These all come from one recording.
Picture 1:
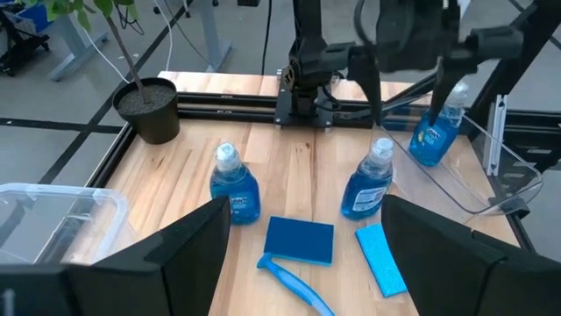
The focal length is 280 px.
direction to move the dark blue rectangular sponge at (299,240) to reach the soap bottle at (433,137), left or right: right
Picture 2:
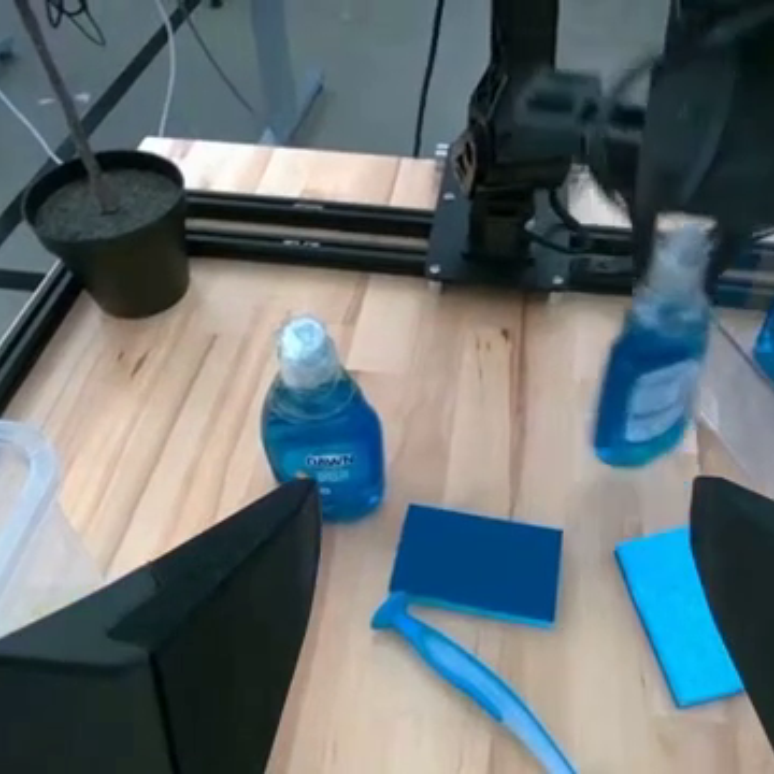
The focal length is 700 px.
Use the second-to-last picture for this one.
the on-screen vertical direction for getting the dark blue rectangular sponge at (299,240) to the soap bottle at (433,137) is up
